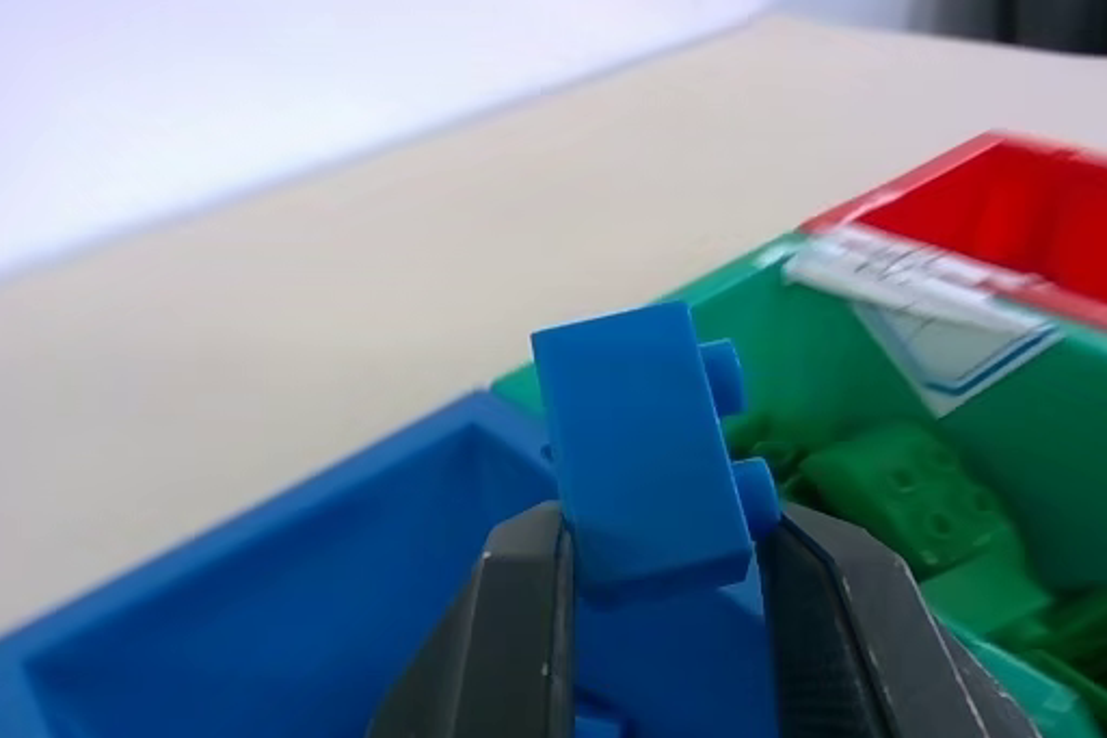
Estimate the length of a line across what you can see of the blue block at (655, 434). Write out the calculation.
True size ≈ 3.4 cm
Opposite edges: (631, 312), (686, 588)
Size in pixels = √((686 - 631)² + (588 - 312)²) = 281 px
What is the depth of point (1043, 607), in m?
0.222
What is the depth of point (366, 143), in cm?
56.8
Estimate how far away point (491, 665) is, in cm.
6.7
